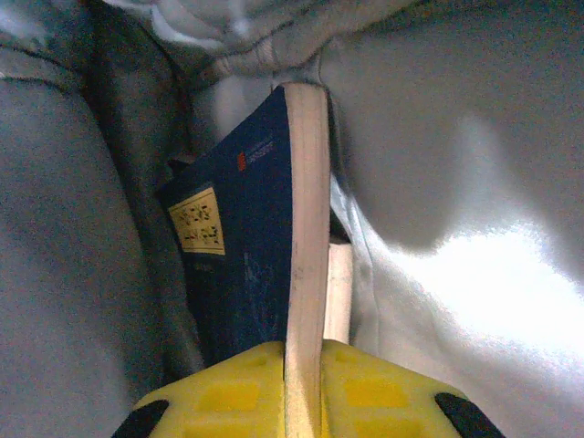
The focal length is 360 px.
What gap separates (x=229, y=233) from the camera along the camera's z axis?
0.407 ft

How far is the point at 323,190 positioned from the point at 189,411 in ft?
0.164

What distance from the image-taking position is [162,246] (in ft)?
0.632

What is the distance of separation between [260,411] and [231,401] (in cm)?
1.5

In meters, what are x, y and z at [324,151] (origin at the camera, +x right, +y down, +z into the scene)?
(0.007, -0.015, 0.079)

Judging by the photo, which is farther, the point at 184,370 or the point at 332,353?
the point at 184,370

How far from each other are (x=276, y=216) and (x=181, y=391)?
42 millimetres

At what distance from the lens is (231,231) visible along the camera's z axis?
0.122 metres

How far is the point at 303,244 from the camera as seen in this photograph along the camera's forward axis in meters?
0.078

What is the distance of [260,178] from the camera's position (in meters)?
0.094

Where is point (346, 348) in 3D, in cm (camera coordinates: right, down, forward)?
(1.2, 3.0, 8.4)

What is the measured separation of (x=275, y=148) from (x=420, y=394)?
0.059 meters

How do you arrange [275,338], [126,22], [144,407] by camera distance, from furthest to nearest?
1. [126,22]
2. [275,338]
3. [144,407]

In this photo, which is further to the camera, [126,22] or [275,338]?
[126,22]

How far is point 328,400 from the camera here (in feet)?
0.209

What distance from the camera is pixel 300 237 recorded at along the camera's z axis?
78mm

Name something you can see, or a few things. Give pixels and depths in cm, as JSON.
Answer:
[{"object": "navy book", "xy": [247, 247], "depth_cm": 10.9}]

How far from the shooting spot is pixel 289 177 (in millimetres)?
79
